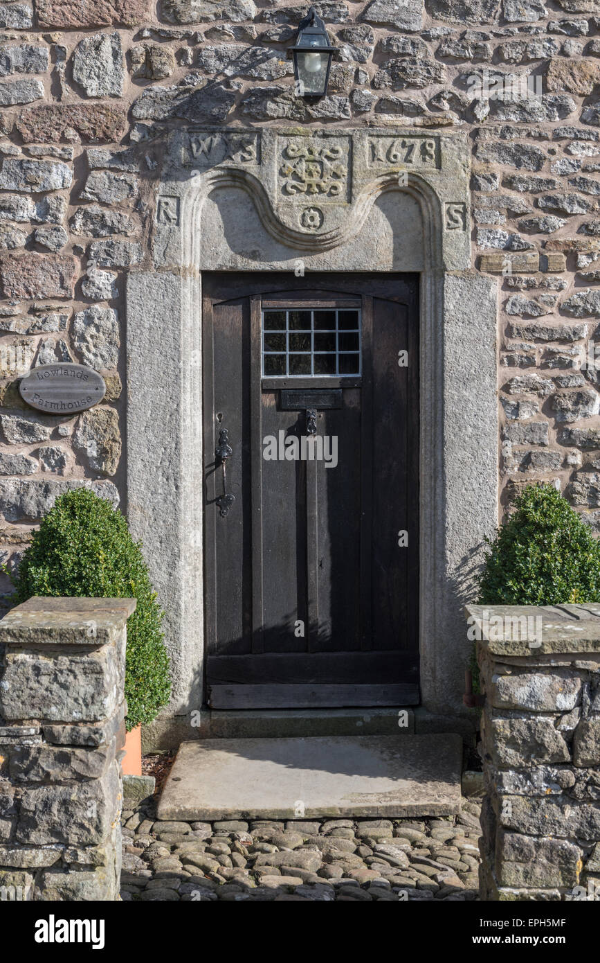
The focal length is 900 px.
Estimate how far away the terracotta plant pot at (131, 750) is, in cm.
412.1
